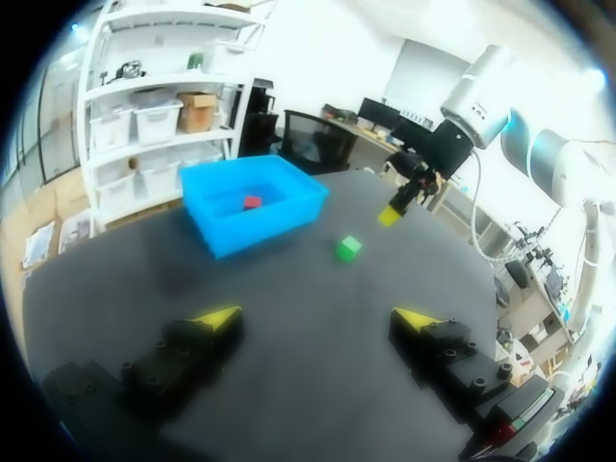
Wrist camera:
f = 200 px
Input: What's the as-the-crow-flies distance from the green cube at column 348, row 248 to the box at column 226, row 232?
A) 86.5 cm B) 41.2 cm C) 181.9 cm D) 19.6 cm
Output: D
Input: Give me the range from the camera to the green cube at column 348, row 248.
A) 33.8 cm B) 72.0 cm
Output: A
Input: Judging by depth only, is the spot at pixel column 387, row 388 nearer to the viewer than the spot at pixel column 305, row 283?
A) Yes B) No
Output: A
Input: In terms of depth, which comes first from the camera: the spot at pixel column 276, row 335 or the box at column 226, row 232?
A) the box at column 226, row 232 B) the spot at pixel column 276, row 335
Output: B
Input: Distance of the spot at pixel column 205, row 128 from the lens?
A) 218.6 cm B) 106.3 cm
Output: B
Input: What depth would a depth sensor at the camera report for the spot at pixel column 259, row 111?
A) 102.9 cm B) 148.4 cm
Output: B
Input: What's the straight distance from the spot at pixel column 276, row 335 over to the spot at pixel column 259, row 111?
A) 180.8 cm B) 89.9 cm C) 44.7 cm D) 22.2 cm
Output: A
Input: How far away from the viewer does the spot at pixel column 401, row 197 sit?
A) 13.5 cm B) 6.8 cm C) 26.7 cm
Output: C
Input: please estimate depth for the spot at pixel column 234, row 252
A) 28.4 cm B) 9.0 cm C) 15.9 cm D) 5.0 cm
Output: A
